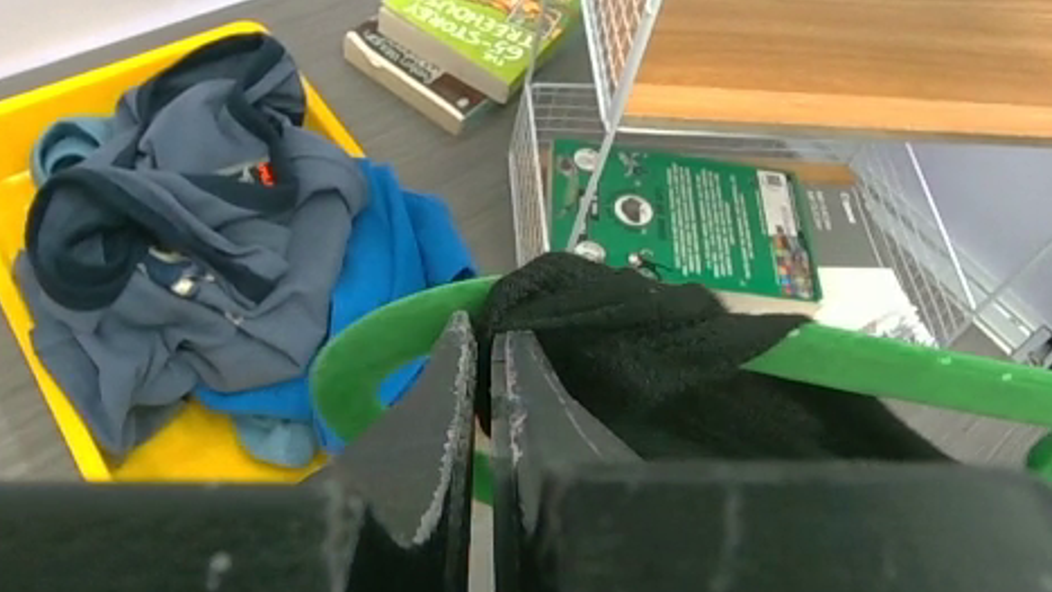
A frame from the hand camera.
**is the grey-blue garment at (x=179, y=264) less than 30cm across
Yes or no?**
Yes

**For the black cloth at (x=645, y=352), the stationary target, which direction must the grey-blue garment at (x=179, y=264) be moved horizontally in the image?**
Right

